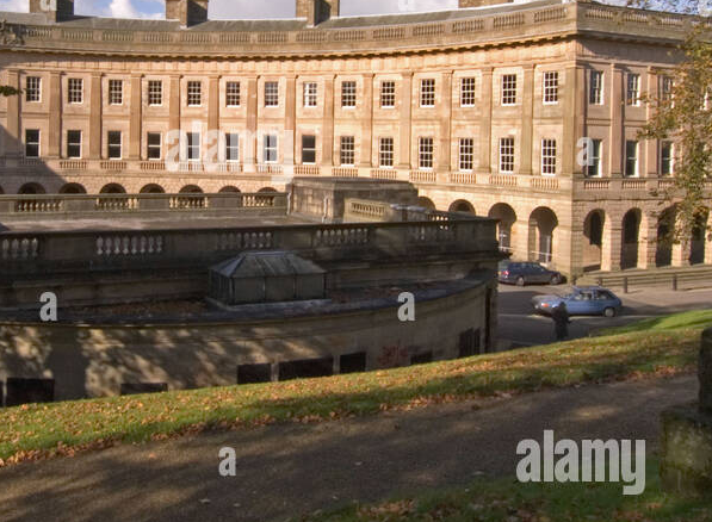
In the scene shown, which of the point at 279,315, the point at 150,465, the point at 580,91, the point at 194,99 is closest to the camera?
the point at 150,465

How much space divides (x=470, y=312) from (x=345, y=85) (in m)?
35.3

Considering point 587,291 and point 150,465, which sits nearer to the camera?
point 150,465

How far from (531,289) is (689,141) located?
2314 cm

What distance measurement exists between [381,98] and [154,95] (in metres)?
15.8

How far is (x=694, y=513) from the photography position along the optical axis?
20.5 feet

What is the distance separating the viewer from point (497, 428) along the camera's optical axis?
10.4 m

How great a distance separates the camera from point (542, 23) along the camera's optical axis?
156ft

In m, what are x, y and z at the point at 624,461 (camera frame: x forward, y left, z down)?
(8.25, -2.44, 1.85)

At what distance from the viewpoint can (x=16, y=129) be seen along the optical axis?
5269 cm

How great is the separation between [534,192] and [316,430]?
131 feet

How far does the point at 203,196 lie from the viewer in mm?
31566

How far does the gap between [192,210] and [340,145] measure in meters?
27.1

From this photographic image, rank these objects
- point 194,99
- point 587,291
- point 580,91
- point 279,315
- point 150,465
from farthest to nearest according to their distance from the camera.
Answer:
point 194,99 > point 580,91 > point 587,291 > point 279,315 > point 150,465

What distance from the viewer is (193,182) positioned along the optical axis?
185 ft

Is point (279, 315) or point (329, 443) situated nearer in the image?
point (329, 443)

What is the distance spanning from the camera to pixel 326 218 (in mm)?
28924

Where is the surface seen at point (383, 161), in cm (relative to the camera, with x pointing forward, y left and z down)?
(5524, -166, -671)

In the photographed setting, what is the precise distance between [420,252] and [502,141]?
28513mm

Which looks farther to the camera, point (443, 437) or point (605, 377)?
point (605, 377)

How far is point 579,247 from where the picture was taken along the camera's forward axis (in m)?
47.1

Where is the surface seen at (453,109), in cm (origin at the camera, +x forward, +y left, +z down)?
(5208, -590, -956)

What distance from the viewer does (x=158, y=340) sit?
54.6ft
